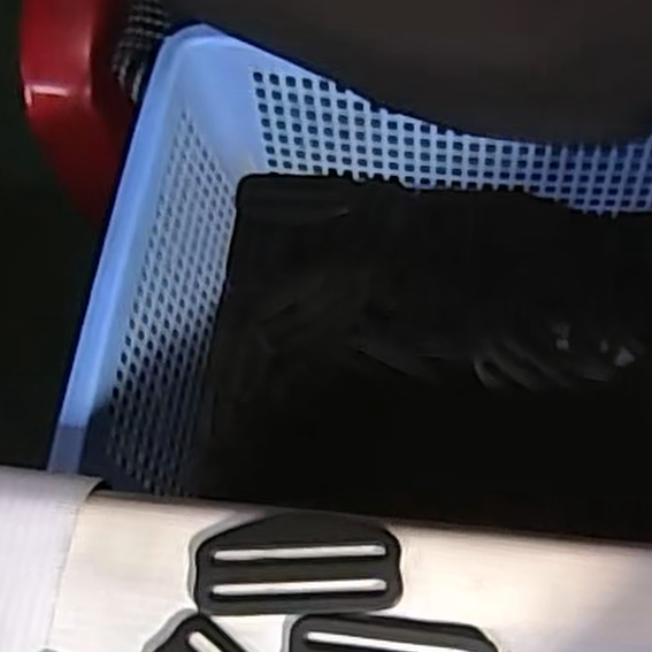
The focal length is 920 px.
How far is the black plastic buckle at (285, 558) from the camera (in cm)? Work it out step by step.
Edge pixels: (194, 567), (399, 559)
Physical span ≈ 6.0 cm
Apparent span = √((399 − 194)² + (567 − 559)²) = 205 px
Depth = focal length × physical span ÷ apparent span = 920 × 6.0 ÷ 205 = 26.9 cm
